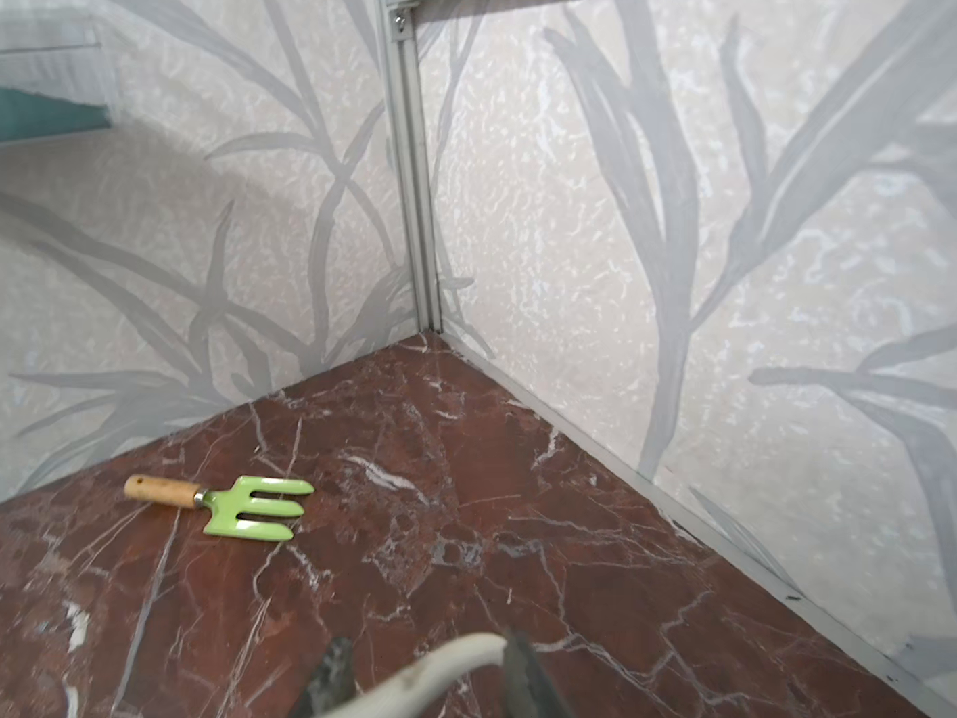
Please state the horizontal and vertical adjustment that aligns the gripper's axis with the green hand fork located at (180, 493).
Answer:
Left 248 mm; down 203 mm
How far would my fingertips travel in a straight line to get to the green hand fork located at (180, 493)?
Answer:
Roughly 440 mm
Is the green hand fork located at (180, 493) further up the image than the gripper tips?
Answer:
Yes
